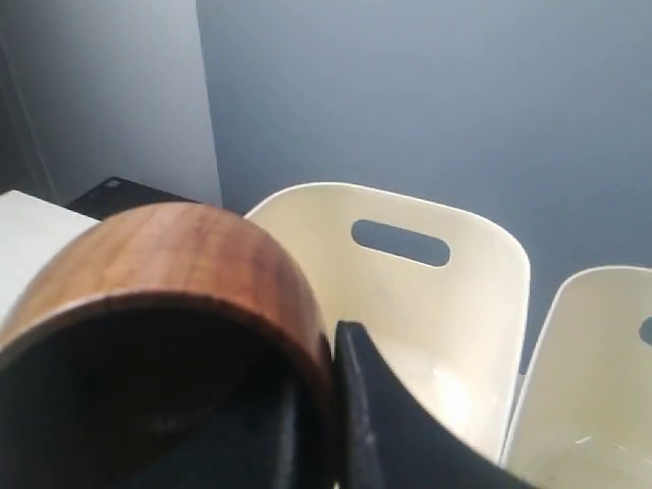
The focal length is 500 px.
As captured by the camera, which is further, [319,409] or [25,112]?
[25,112]

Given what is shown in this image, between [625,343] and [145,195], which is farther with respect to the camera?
[145,195]

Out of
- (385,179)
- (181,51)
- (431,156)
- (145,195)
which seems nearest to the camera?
(431,156)

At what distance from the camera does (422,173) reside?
718mm

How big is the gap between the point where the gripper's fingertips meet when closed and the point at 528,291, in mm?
186

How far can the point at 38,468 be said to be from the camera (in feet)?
0.380

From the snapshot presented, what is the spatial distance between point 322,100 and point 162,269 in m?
0.677

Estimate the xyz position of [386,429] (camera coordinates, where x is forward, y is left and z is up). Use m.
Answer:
(0.074, -0.009, -0.030)

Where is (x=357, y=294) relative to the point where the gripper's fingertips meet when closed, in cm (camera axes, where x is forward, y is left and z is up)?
(28.3, -2.7, -2.6)

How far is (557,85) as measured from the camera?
0.572m

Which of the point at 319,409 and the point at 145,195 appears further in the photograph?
the point at 145,195

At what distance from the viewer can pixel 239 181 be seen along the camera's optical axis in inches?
36.51

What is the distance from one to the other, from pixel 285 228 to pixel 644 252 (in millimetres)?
485

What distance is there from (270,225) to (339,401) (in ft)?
0.883

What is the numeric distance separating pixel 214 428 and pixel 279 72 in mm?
730

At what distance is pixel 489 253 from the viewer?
0.327 m

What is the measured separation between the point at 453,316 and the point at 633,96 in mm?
358

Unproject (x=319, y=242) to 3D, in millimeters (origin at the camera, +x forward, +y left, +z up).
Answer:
(388, 4, -15)

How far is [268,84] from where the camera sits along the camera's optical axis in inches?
30.61

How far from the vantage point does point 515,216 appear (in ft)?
2.220

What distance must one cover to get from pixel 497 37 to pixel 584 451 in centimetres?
43.8

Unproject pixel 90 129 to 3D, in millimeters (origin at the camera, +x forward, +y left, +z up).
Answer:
(1110, 514, 205)

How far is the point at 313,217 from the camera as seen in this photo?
0.377m

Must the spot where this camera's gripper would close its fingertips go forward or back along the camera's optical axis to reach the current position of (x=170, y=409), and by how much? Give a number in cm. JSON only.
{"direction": "forward", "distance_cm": 2.0}

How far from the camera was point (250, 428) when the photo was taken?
74 millimetres

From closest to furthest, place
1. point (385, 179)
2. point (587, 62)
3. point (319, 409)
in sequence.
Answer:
point (319, 409) < point (587, 62) < point (385, 179)

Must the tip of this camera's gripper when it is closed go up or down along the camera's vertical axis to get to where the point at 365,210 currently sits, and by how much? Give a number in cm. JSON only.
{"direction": "up", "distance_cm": 4.1}
